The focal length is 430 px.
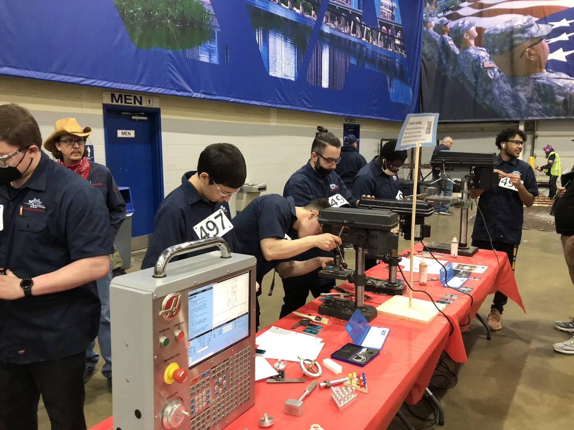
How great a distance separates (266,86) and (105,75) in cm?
242

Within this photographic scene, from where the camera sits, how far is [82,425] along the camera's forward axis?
1.39 m

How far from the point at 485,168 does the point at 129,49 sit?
133 inches

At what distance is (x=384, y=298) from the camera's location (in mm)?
1938

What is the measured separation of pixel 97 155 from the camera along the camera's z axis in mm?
4246

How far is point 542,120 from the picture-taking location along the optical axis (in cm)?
923

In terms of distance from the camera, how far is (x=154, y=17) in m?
4.30

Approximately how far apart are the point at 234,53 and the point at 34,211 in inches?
179

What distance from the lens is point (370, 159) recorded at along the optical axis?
9352mm

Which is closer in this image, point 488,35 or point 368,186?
point 368,186

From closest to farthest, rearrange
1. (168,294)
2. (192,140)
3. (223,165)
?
(168,294)
(223,165)
(192,140)

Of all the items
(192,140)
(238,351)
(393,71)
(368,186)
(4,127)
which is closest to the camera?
(238,351)

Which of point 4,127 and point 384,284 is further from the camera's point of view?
point 384,284

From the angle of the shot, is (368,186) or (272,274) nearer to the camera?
(368,186)

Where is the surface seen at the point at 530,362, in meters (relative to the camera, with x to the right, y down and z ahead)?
(1.51, 0.91, 2.65)

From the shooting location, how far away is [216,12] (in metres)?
5.02

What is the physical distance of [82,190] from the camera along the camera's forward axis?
128 centimetres

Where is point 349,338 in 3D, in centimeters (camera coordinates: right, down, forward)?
(22, 44, 151)

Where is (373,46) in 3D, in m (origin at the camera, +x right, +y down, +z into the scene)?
(1.70, -3.31, 8.38)

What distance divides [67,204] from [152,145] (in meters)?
3.89

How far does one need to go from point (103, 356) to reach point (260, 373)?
1472mm

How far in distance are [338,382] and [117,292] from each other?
696mm

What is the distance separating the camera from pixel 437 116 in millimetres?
1869
